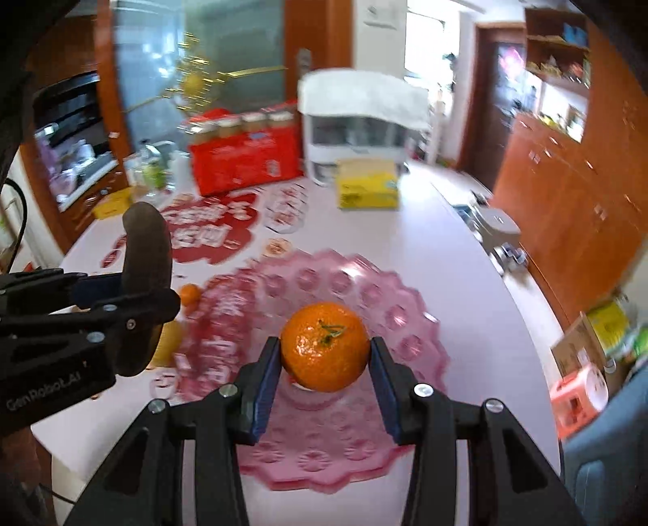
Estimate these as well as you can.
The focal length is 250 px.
Query: Looking at the picture, is the pink plastic fruit tray seen at <322, 441> down or up from the mandarin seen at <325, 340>? Just say which.
Result: down
Query: With the gripper camera view in mind, would the mandarin be wider than 4 in?
Result: nope
Query: Along the camera's depth axis, is the mandarin farther or closer than the pink plastic fruit tray seen at <322, 441>?
Result: closer
